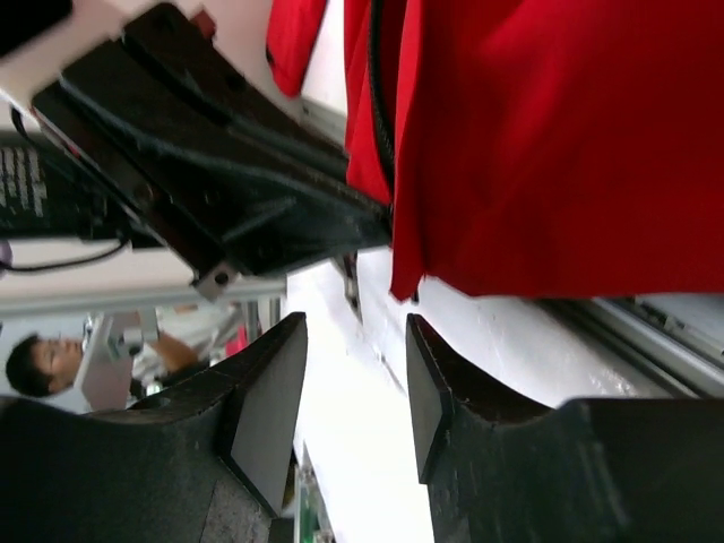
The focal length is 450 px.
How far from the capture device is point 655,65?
0.098 metres

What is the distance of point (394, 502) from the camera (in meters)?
0.400

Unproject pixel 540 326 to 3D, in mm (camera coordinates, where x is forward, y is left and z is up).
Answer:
(208, -79, -27)

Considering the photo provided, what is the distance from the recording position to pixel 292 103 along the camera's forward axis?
2.320 feet

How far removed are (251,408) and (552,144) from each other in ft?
0.311

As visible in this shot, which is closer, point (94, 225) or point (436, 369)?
point (436, 369)

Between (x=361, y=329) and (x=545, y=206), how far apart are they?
0.347 meters

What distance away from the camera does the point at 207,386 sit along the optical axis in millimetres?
86

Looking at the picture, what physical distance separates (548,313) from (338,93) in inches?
14.76

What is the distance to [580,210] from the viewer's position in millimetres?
120

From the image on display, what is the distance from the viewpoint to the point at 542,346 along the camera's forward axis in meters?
0.206

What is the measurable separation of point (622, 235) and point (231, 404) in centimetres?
10.6

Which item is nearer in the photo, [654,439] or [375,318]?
[654,439]

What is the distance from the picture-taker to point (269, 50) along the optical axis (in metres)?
0.659

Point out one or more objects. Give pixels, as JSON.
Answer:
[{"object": "person", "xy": [34, 362]}]

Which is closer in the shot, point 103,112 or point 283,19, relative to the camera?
point 103,112

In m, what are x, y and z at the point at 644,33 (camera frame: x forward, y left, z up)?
(0.095, -0.059, 0.051)

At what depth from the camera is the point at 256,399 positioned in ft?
0.282
